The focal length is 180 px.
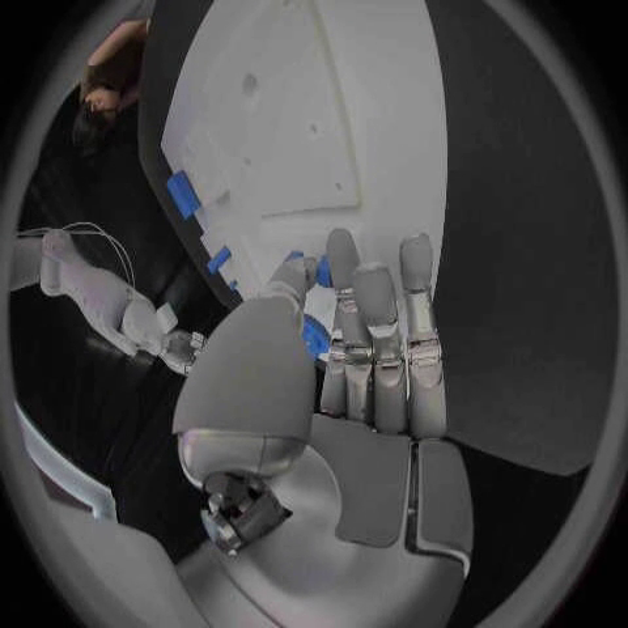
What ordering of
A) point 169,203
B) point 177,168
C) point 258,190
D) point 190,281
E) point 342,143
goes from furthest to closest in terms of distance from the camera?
point 190,281 > point 169,203 > point 177,168 > point 258,190 > point 342,143

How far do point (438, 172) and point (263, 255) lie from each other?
0.19 metres

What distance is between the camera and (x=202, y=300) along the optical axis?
1206 millimetres

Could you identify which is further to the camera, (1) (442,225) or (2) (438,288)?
(2) (438,288)

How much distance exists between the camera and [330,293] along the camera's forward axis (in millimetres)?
184

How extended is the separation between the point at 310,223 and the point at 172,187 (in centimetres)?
23.2

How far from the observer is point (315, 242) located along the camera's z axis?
14.1cm

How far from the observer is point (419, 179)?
0.08 metres

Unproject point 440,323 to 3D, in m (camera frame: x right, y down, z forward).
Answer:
(0.102, 0.005, 0.128)

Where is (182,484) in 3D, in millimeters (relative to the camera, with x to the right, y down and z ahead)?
(-750, 752, 659)

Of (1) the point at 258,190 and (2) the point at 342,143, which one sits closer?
(2) the point at 342,143

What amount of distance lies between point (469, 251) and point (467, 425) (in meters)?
0.22

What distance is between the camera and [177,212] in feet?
1.04

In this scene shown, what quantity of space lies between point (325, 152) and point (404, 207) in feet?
0.18

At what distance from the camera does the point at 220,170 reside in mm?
155

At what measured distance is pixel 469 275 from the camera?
0.299ft

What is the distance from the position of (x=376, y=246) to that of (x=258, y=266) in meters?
0.17

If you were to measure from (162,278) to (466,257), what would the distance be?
1354 millimetres

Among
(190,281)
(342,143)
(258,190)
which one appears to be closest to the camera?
(342,143)

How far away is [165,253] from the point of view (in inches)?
33.65

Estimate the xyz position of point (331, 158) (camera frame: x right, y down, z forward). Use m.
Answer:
(0.009, -0.076, 0.092)

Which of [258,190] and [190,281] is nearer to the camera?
[258,190]

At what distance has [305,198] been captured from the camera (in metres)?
0.12
